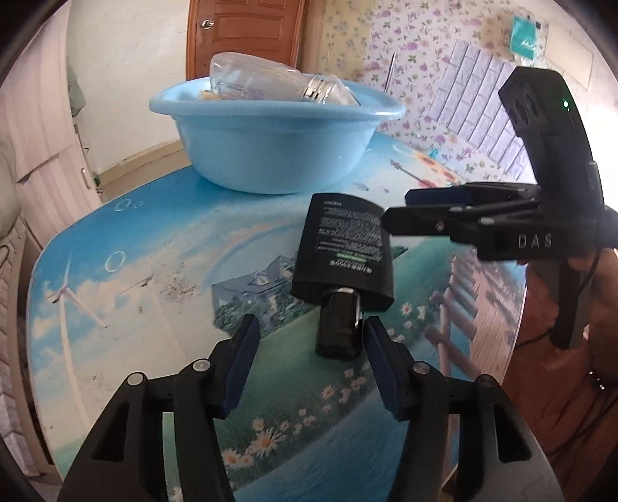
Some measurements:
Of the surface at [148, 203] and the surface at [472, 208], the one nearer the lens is the surface at [472, 208].
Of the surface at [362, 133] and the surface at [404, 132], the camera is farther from the surface at [404, 132].
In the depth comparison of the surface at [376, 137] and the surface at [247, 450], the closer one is the surface at [247, 450].
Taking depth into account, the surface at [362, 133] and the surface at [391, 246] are 0.093 m apart.
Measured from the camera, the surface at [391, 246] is 0.182 m away.
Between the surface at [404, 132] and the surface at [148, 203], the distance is 1.530 m.
